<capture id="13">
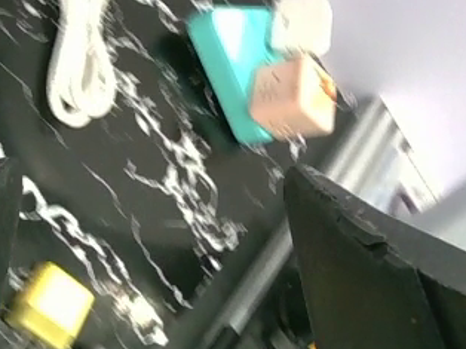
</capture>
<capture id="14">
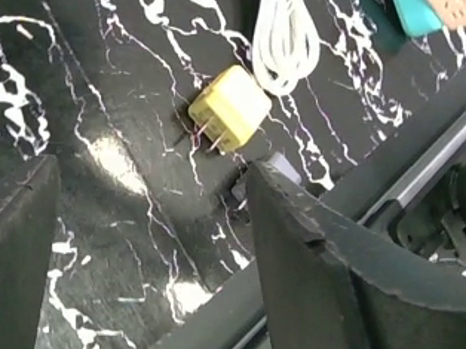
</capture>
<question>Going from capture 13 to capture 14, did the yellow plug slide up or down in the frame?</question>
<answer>Up</answer>
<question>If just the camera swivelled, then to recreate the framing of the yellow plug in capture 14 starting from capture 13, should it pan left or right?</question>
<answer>Left</answer>
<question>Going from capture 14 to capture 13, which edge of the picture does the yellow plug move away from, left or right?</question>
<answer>Right</answer>
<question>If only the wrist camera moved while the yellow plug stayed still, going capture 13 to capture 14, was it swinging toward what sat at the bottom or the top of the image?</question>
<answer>The bottom</answer>
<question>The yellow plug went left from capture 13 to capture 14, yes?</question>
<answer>No</answer>
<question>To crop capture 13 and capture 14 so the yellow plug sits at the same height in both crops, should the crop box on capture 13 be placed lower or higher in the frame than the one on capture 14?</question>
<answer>Lower</answer>
